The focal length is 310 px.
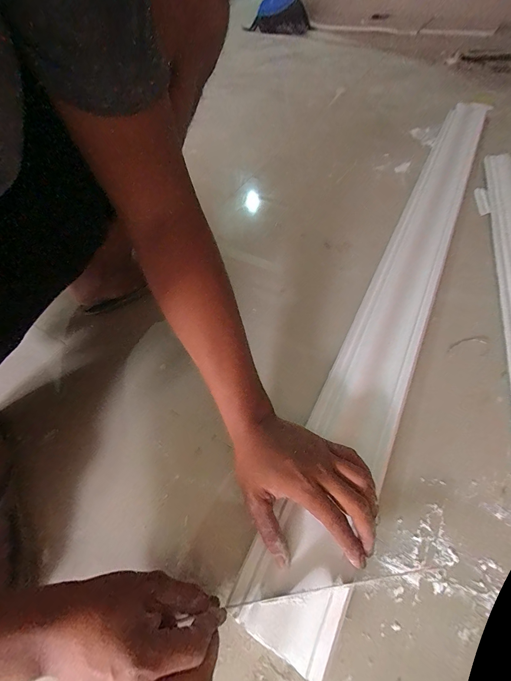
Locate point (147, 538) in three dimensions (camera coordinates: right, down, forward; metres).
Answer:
(-0.115, 0.211, 0.325)

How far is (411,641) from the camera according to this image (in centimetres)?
27.4

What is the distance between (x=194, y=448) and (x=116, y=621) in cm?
17.2

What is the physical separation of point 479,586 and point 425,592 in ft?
0.167

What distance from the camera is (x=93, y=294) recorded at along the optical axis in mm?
499

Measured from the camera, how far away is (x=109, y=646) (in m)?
0.213

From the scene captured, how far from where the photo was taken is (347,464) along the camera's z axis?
0.307 m

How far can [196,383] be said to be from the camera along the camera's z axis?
423 millimetres

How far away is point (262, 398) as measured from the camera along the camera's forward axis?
1.121 ft

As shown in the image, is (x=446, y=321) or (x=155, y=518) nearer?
(x=155, y=518)

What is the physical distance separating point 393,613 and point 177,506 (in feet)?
0.749

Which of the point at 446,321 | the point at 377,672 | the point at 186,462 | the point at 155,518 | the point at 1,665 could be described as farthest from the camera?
the point at 446,321

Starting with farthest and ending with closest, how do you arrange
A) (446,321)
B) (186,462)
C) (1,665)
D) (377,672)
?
1. (446,321)
2. (186,462)
3. (377,672)
4. (1,665)

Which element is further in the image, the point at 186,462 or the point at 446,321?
the point at 446,321

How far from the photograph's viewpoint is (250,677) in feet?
0.871

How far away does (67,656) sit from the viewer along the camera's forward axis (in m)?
0.217

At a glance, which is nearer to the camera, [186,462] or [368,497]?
[368,497]

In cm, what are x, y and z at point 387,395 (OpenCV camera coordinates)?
(16.9, 7.1, 39.7)

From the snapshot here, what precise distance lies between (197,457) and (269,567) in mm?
135

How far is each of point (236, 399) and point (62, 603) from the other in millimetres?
209

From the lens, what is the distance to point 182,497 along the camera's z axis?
0.349 metres

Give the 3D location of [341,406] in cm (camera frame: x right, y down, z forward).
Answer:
(11.0, 8.6, 39.9)

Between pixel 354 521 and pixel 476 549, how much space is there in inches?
5.29
